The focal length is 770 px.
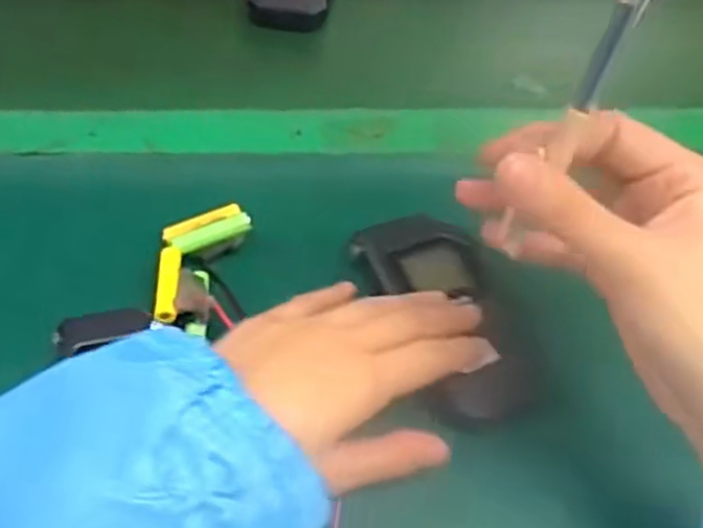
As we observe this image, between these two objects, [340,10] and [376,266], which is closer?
[376,266]

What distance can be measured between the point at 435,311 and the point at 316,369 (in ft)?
0.25

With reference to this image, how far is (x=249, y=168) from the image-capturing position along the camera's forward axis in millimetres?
446

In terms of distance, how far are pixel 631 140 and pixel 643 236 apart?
3.9 cm

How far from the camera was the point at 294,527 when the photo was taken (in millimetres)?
300

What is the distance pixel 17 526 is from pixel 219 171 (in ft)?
0.76

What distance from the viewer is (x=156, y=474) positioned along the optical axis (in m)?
0.28

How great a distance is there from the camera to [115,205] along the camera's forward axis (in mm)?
432

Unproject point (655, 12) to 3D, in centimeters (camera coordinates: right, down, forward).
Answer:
(26.4, -22.1, 70.9)

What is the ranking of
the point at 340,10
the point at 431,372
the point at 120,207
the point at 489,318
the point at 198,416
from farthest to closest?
the point at 340,10 > the point at 120,207 > the point at 489,318 > the point at 431,372 > the point at 198,416

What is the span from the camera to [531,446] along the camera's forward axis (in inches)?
14.63

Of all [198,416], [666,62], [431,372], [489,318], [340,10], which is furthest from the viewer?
[666,62]

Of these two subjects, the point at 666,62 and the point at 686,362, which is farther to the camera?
the point at 666,62

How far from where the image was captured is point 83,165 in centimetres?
43.5

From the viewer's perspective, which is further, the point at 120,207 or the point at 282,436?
the point at 120,207

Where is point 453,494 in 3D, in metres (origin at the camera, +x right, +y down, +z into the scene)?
(0.046, 0.106, 0.363)

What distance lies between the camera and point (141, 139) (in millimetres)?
445

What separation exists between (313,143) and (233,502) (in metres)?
0.24

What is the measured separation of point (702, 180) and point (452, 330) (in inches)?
4.79

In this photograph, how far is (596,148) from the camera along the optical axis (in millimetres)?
315

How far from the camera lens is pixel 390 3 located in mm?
604

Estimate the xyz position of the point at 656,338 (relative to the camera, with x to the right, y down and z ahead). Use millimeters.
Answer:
(111, 27, 296)
